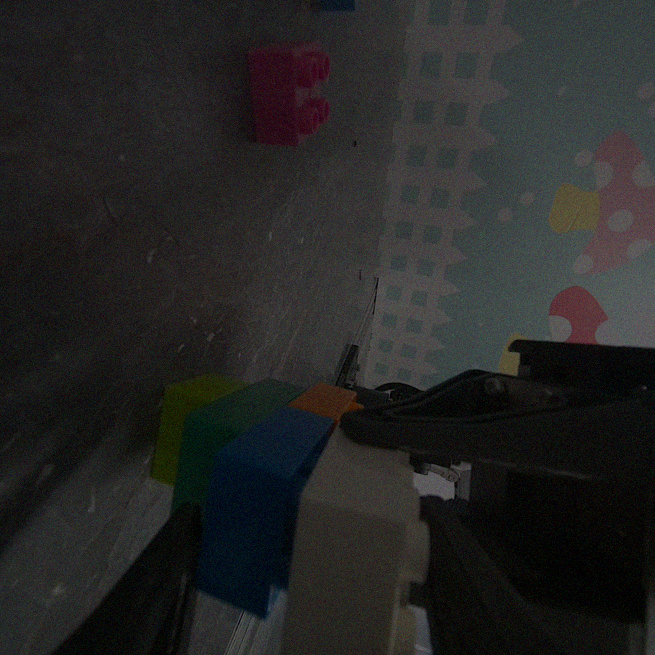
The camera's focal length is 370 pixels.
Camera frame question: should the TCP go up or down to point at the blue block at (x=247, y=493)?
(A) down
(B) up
B
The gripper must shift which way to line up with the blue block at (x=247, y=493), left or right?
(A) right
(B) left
B
